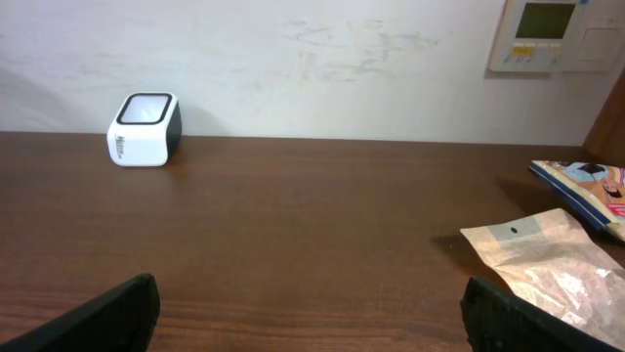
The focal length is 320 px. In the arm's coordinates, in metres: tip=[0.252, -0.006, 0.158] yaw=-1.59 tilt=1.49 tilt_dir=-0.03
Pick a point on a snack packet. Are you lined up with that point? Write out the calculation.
Snack packet: at (587, 182)
Going straight down, the gripper lands: below the picture
Error right in the picture ≈ 0.325 m
Error up in the picture ≈ 0.251 m
Picture right, in the arm's axes = (cos(yaw), sin(yaw)) = (cos(-1.59), sin(-1.59)) = (-0.019, -1.000)
Picture up, in the arm's axes = (-sin(yaw), cos(yaw)) = (1.000, -0.019)
Move = error right × picture right + error up × picture up = 0.325 × (-0.019, -1.000) + 0.251 × (1.000, -0.019) = (0.245, -0.330) m
Goal = tip + move = (0.252, -0.006) + (0.245, -0.330) = (0.497, -0.336) m
Distance to move = √(0.245² + (-0.330)²) = 0.411 m
Lined up (within 0.02 m)? 0.411 ≥ 0.02, so no
